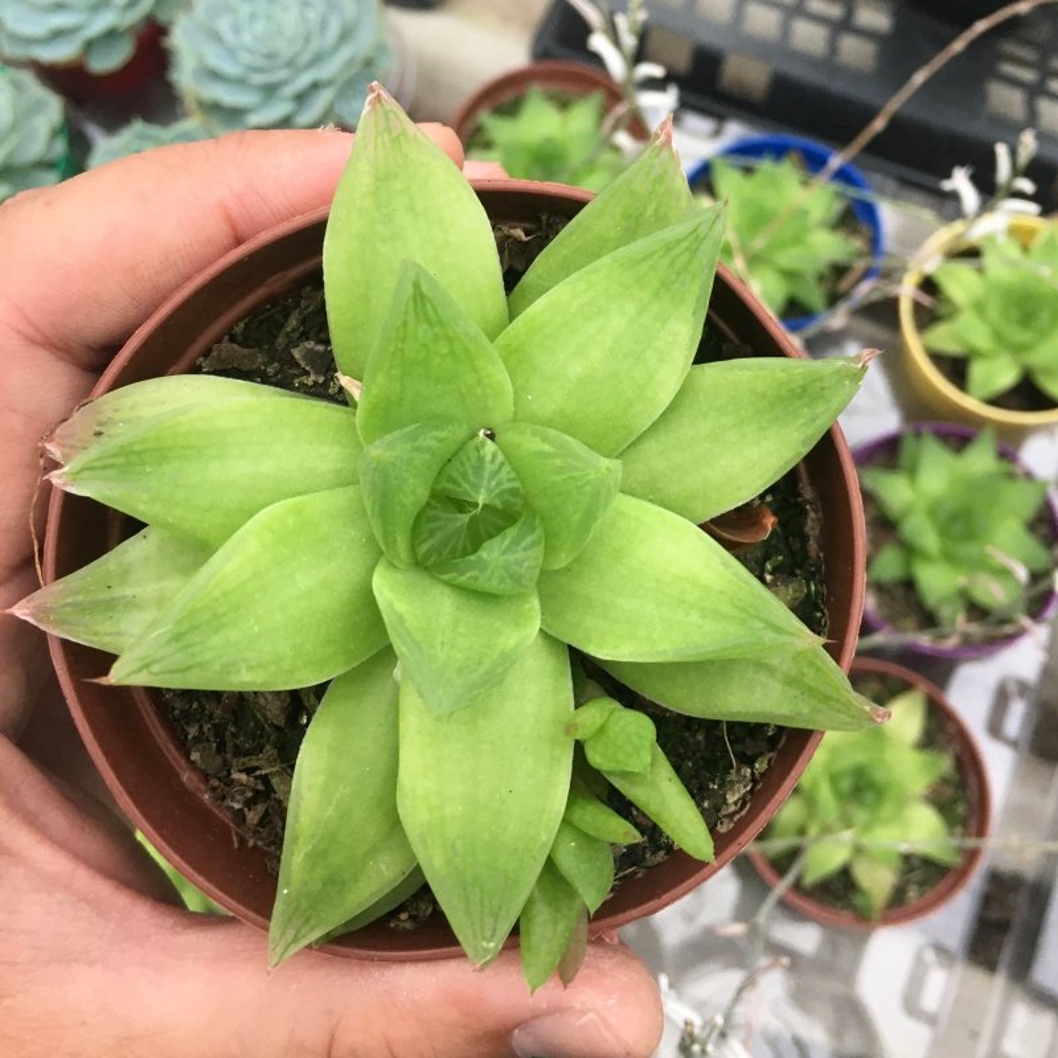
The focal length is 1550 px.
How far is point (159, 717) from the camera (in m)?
0.180
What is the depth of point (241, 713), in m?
0.181
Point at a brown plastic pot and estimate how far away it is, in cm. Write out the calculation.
Position in the image: (138, 709)
Edge pixels: (58, 656), (858, 497)
Apparent size = √((858 - 58)² + (656 - 497)²) = 816 px
Physical size ≈ 9.3 cm
Depth = focal length · physical size / apparent size = 1550 · 9.3 / 816 = 17.7 cm
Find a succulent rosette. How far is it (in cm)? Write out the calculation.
Position in the image: (466, 545)
Edge pixels: (347, 929), (664, 128)
Apparent size = √((664 - 347)² + (929 - 128)²) = 861 px
Physical size ≈ 8.8 cm
Depth = focal length · physical size / apparent size = 1550 · 8.8 / 861 = 15.8 cm
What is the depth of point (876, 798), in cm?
26.4
